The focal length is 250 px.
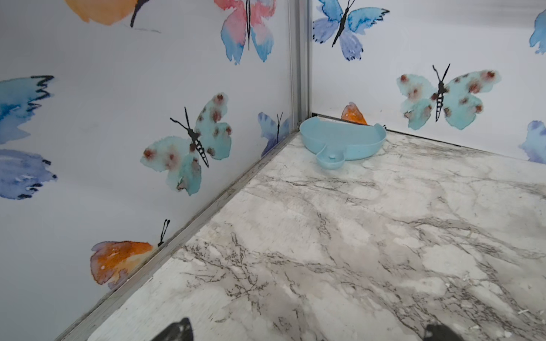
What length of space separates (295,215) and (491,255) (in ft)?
0.697

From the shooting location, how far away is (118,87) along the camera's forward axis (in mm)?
277

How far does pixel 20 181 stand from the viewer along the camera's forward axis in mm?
232

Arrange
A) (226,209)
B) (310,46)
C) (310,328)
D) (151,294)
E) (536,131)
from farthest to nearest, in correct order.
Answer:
(310,46) > (536,131) > (226,209) > (151,294) > (310,328)

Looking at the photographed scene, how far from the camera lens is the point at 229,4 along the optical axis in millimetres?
364

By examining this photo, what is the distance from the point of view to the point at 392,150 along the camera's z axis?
0.391 metres

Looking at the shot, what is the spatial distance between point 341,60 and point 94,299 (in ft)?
1.636

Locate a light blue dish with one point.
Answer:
[343, 143]

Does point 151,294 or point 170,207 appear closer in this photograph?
point 151,294

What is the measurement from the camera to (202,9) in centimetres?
33.4

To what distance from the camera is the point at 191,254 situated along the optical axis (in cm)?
27.0

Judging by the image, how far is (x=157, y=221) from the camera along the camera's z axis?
1.103 ft

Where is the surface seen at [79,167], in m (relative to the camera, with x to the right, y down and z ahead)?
(-0.179, -0.001, 0.263)

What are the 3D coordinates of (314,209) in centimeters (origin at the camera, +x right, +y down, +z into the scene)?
(5.3, 4.6, 30.3)

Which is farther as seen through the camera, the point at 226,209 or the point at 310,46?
the point at 310,46

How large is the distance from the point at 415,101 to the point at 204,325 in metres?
0.450

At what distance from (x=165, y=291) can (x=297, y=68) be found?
0.424 meters

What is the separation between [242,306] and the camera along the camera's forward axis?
8.55 inches
